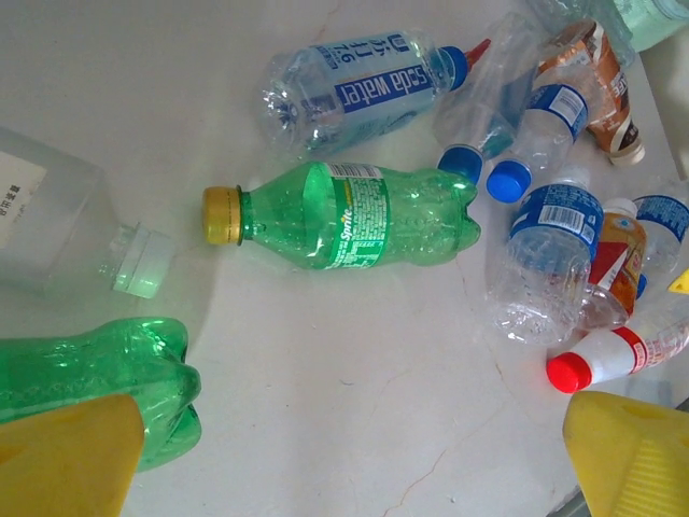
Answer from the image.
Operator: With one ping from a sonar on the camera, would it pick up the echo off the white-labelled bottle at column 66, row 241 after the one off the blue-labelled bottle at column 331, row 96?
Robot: no
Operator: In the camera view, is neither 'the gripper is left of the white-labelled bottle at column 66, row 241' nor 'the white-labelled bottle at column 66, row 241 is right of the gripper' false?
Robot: no
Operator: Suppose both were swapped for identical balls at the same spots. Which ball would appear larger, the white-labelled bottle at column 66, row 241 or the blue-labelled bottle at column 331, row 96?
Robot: the white-labelled bottle
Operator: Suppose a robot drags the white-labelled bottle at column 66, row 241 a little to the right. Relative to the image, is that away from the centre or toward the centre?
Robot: toward the centre
